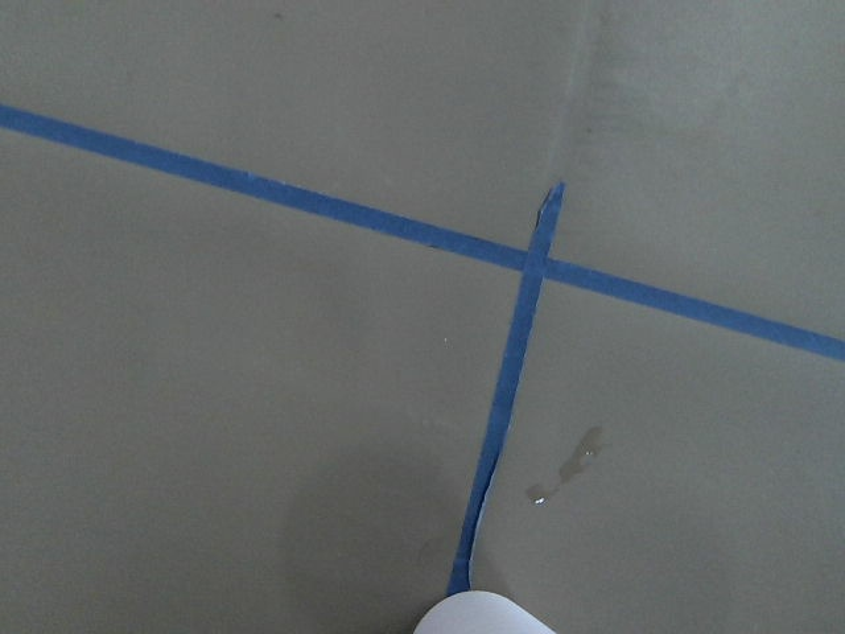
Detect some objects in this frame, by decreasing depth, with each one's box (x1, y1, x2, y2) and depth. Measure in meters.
1. blue tape: [545, 260, 845, 361], 0.284 m
2. blue tape: [448, 184, 564, 596], 0.275 m
3. blue tape: [0, 104, 525, 271], 0.266 m

